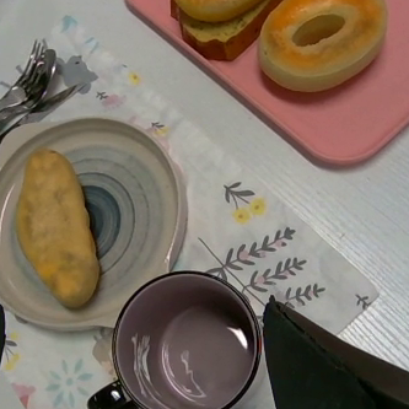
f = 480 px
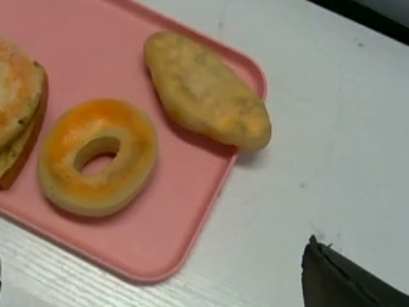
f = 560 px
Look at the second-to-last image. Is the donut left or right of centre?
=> right
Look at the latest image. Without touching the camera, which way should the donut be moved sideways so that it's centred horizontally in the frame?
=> right
